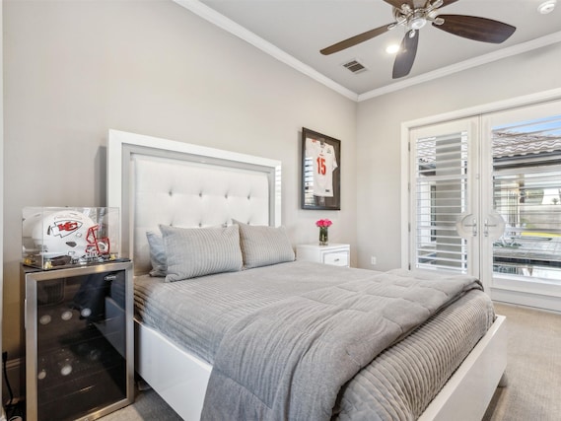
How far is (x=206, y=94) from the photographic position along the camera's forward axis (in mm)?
2667

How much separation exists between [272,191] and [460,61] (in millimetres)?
2736

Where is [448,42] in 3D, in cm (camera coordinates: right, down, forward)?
(178, -178, 302)

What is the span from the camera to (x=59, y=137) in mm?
1918

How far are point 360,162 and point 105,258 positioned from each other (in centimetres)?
366

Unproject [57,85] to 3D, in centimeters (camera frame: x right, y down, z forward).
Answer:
(-140, -79, 192)

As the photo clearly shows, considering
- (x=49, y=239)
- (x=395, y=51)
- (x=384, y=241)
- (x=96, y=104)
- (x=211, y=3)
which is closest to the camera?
(x=49, y=239)

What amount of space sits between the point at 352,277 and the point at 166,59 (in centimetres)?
222

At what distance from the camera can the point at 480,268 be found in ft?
10.8

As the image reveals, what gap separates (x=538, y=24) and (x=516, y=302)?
2816 millimetres

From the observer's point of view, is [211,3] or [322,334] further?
[211,3]

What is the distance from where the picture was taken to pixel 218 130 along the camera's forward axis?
2.75 m

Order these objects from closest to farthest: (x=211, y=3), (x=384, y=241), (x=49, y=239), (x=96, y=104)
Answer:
(x=49, y=239) → (x=96, y=104) → (x=211, y=3) → (x=384, y=241)

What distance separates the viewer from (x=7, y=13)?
5.73 feet

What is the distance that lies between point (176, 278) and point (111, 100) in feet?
4.46

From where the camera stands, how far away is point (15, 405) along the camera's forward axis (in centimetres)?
157

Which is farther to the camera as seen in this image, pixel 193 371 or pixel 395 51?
pixel 395 51

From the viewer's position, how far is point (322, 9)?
2590 millimetres

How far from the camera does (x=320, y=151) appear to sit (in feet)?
12.4

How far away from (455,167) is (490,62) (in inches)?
47.7

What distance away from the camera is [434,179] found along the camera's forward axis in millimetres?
3661

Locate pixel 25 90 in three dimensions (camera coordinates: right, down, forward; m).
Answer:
(-1.51, -0.71, 1.80)
